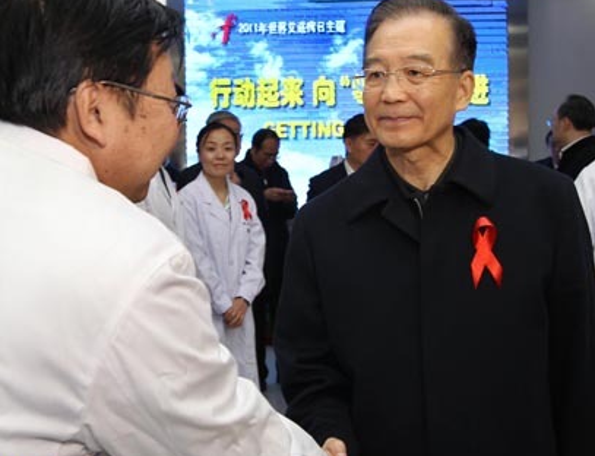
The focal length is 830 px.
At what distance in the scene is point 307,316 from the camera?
4.86ft

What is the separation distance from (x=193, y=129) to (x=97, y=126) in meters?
7.17

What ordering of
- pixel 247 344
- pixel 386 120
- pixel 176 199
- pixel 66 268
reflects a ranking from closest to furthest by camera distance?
pixel 66 268 → pixel 386 120 → pixel 176 199 → pixel 247 344

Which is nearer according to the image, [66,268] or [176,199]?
[66,268]

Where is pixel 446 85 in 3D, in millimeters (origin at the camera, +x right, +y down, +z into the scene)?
(262, -250, 1458)

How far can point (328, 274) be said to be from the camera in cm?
146

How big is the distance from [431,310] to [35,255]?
2.37ft

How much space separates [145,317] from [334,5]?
7430 mm

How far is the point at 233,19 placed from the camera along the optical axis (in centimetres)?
803

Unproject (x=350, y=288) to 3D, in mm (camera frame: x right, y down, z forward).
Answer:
(91, 105, 1435)

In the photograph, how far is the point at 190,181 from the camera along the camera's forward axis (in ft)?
13.4

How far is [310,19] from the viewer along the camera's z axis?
798 centimetres

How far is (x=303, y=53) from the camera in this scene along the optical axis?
7954 mm

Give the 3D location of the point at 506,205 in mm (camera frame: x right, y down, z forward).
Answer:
(360, -39, 1423)

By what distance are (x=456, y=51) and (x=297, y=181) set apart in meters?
6.47

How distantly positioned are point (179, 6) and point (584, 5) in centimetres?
390

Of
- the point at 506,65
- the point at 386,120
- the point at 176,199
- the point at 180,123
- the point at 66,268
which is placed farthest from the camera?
the point at 506,65

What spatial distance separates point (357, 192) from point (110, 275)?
698 mm

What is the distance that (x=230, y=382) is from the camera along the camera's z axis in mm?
994

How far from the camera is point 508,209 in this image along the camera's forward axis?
4.66 ft

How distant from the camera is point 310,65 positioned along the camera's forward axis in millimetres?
7942

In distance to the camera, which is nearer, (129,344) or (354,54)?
(129,344)

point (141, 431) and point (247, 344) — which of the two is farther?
point (247, 344)
